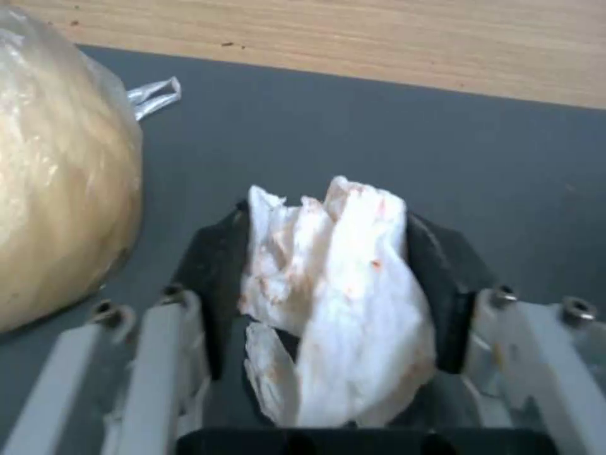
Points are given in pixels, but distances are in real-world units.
Straight-line distance, the spot at (122, 368) to the spot at (157, 362): 2 cm.
The z-distance from the camera to the spot at (157, 362) is 6 cm.
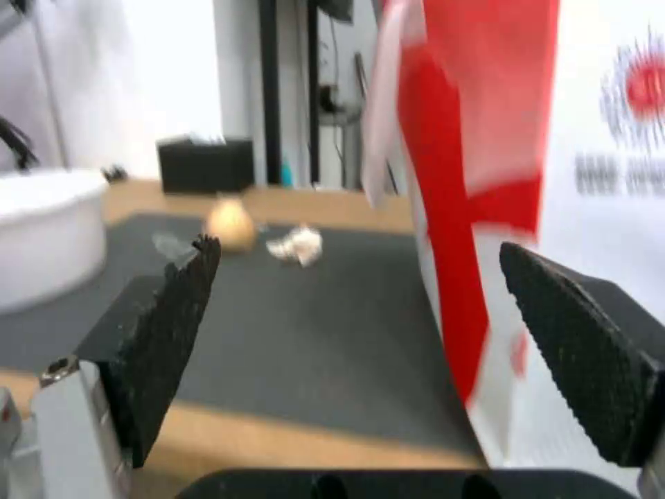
Straight-line distance, the spot at (547, 337) to the spot at (307, 265): 44 cm.
The z-distance from the camera to the spot at (243, 117) is 102 cm.
